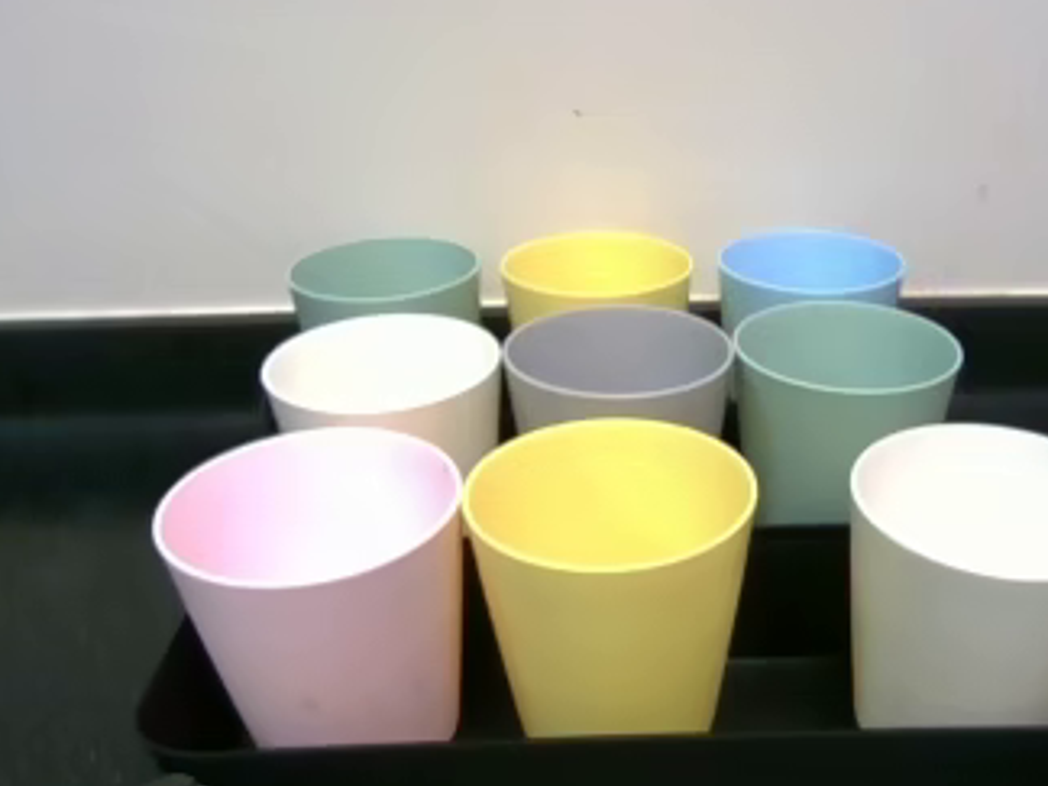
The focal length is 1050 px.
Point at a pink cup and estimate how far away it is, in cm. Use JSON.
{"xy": [312, 587], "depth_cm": 23.7}
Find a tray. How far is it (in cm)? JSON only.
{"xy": [622, 777], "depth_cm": 27.1}
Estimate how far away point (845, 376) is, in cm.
38.0
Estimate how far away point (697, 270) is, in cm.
47.5
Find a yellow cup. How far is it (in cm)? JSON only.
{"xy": [609, 570], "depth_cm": 24.3}
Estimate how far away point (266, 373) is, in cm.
33.3
